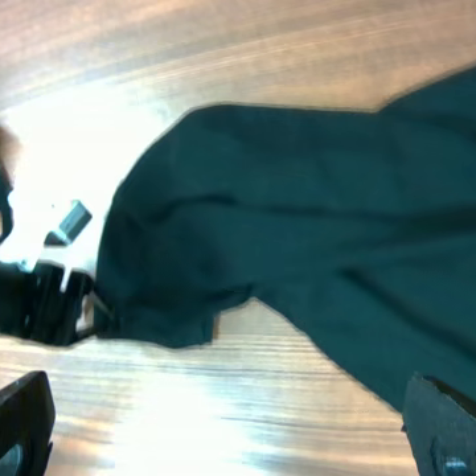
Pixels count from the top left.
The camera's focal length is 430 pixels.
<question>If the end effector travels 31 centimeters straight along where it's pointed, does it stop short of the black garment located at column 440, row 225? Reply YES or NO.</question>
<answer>NO.</answer>
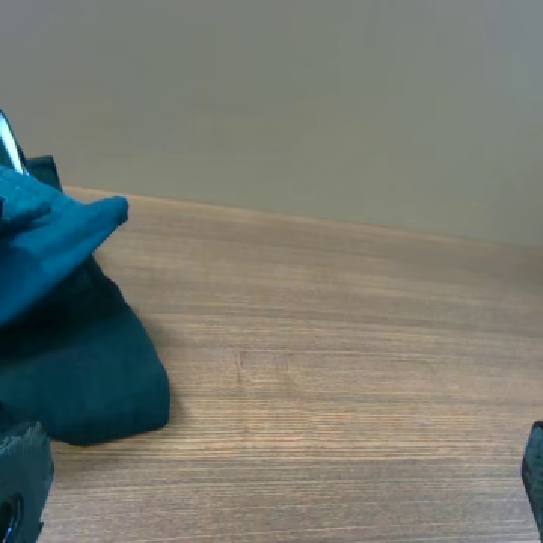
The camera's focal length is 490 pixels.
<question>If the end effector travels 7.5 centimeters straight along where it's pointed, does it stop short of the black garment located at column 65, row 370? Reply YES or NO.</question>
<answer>YES.</answer>
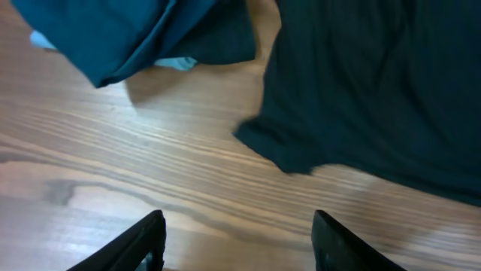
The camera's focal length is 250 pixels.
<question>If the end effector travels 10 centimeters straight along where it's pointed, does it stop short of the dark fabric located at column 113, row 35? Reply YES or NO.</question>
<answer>YES.</answer>
